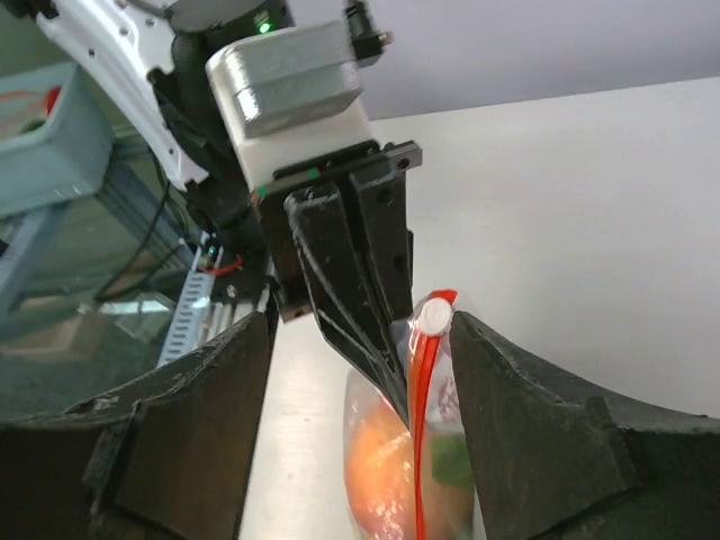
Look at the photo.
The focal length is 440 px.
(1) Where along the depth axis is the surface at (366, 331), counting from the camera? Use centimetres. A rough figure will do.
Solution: approximately 20 cm
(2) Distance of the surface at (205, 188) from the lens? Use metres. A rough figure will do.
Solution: approximately 0.50 m
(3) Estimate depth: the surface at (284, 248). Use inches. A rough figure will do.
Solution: approximately 8 in
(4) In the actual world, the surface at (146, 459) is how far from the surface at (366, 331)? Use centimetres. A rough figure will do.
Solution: approximately 14 cm
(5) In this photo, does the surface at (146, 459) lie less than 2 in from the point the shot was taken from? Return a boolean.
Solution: false
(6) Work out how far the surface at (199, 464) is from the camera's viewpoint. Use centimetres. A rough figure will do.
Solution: approximately 8 cm
